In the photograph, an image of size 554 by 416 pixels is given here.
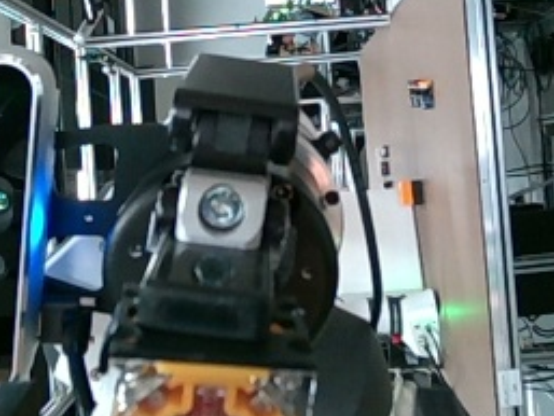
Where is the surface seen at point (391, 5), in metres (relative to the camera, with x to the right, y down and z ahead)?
(0.422, -0.751, 3.030)

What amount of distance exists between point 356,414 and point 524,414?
168.1 centimetres

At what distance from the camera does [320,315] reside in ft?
0.876

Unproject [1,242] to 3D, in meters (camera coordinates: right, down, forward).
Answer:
(-0.093, 0.011, 0.284)

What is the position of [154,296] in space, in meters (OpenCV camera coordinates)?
(-0.020, 0.014, 0.139)

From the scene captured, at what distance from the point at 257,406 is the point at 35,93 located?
0.171 metres

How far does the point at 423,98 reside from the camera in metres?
2.509

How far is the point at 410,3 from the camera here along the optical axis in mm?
2659

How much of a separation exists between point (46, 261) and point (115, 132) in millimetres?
53

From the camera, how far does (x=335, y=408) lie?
38.2cm

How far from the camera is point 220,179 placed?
0.540 feet

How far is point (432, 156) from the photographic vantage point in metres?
2.487

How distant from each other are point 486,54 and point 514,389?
2.500 feet

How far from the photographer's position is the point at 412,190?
2732 mm

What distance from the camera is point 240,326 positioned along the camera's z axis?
5.47 inches

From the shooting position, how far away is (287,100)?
18.0 centimetres

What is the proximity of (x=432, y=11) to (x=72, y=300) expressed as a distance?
214.0 cm

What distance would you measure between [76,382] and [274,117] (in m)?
0.171
